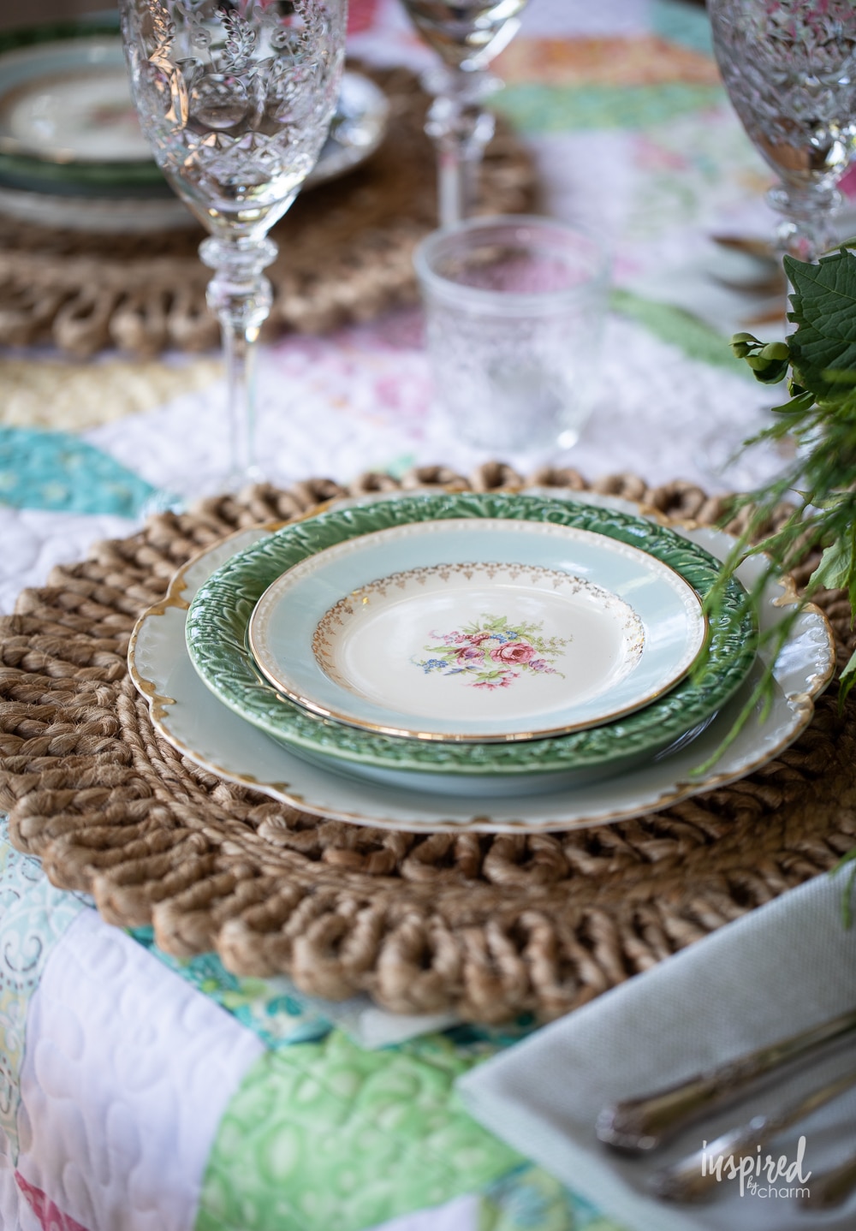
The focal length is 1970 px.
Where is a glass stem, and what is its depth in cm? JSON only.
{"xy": [239, 339], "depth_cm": 96.5}
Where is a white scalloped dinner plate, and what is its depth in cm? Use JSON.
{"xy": [454, 812], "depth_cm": 67.1}
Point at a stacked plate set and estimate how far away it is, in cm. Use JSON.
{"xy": [474, 663], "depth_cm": 72.6}
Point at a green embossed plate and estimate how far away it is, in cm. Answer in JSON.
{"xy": [454, 758], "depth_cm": 65.9}
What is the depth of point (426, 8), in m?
1.105
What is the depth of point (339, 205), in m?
1.239
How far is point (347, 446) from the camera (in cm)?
104.9
